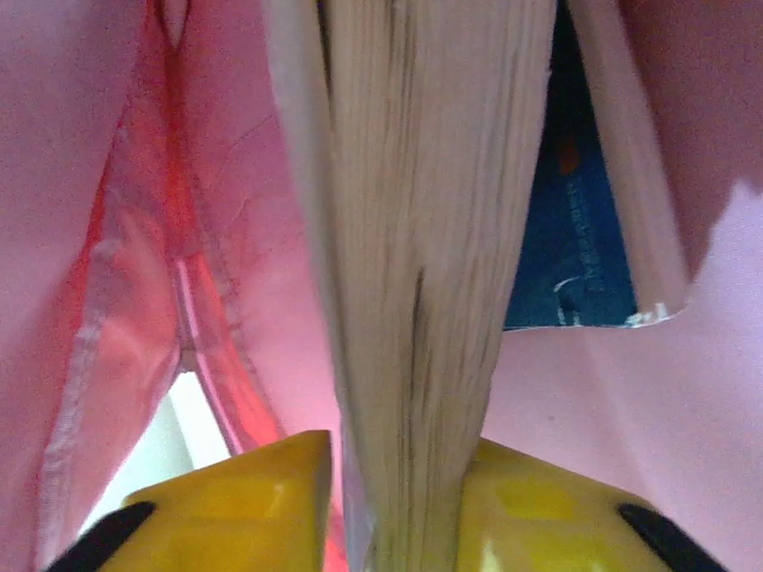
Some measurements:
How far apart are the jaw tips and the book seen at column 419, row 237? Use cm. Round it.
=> 5 centimetres
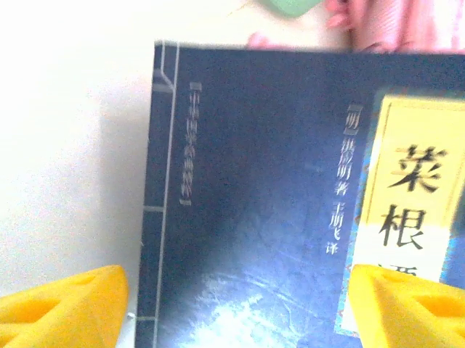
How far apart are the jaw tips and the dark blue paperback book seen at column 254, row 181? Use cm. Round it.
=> 4 centimetres
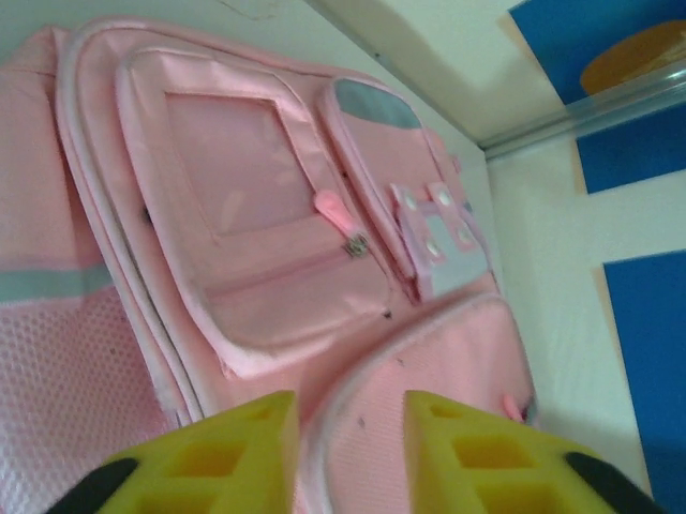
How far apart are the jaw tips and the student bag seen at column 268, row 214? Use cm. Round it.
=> 13 centimetres
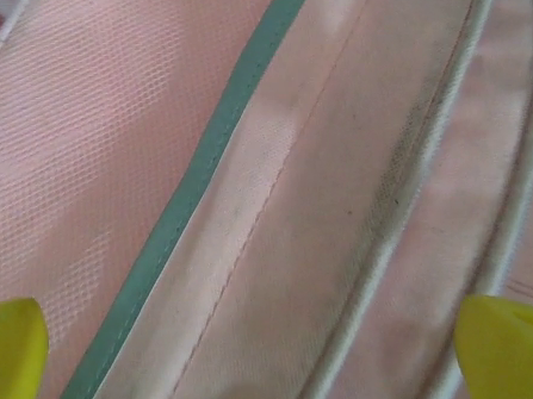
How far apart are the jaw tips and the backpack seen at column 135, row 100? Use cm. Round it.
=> 9 centimetres
